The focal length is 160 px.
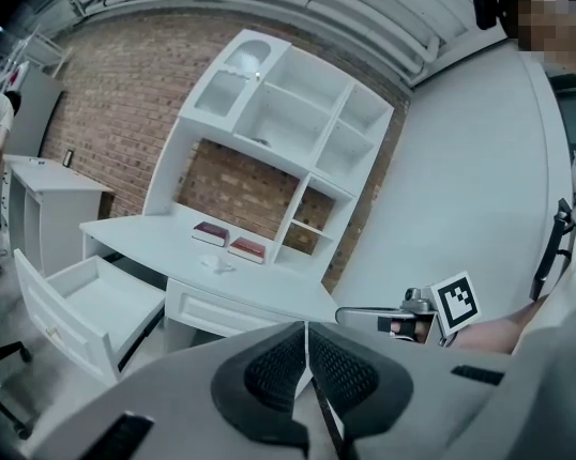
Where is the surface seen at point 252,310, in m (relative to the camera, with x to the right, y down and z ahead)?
(-0.110, 0.237, 0.443)

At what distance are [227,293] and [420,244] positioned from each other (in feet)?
2.979

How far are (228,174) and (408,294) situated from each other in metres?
1.084

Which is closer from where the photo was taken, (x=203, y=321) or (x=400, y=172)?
(x=203, y=321)

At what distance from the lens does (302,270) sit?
0.937 metres

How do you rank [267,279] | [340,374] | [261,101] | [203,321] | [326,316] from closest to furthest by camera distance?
[340,374], [203,321], [326,316], [267,279], [261,101]

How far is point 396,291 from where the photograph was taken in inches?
28.11

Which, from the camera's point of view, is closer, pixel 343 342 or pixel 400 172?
pixel 343 342

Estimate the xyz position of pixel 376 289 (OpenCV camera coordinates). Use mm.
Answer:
(530, 357, 848)

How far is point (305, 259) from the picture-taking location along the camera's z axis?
1023 millimetres

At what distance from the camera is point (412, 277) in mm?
657

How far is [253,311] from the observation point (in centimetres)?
44.4

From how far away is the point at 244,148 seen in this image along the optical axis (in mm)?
822

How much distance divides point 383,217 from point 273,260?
0.809 m

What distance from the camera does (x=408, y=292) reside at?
0.669 feet

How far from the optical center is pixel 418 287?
609mm

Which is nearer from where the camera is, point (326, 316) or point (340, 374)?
point (340, 374)

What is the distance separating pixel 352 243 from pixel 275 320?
3.043ft

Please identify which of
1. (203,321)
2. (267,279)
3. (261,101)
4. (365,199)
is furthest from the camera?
(365,199)

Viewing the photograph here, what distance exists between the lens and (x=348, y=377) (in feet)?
0.183

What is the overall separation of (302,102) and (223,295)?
0.919 meters

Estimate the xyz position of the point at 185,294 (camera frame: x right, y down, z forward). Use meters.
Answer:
(-0.300, 0.181, 0.413)

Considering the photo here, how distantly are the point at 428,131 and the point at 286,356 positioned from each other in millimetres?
1469
